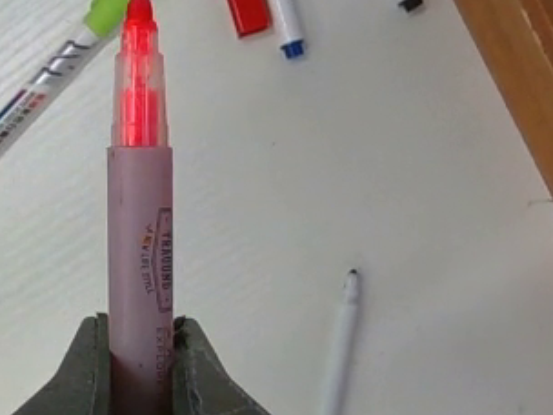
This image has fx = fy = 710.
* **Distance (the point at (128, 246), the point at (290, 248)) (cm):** 18.4
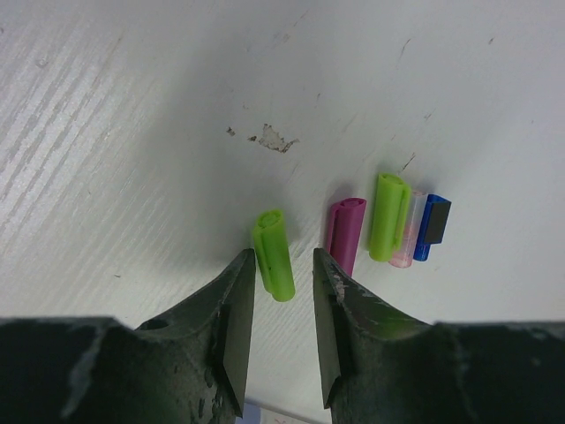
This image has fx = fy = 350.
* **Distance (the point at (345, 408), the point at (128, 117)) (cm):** 10.7
